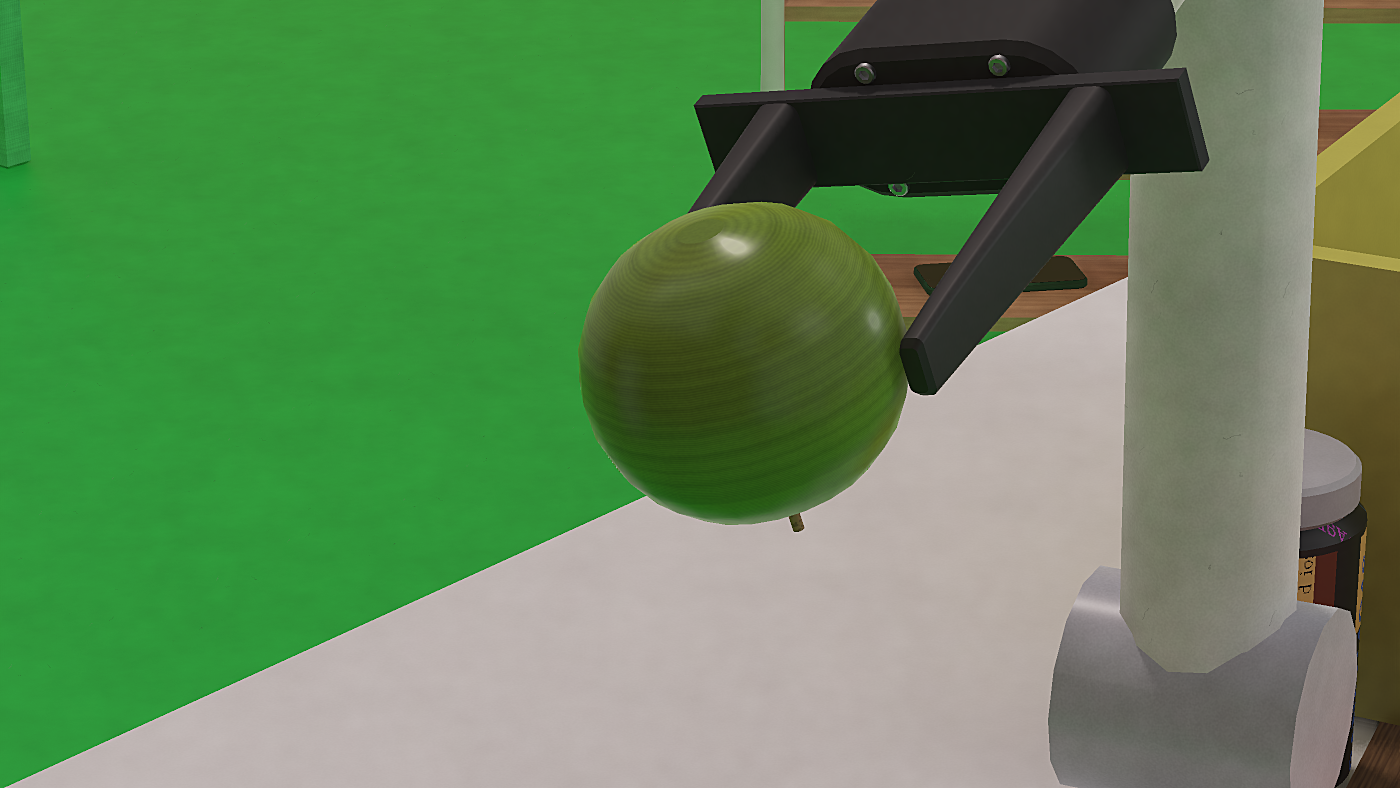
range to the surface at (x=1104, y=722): 110.1 cm.
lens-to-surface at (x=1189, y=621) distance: 108.5 cm.
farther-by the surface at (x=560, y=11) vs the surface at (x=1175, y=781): 366.8 cm.
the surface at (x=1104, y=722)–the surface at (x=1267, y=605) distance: 6.0 cm.
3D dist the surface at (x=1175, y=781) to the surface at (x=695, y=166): 307.2 cm.
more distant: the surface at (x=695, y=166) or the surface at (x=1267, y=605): The surface at (x=695, y=166).
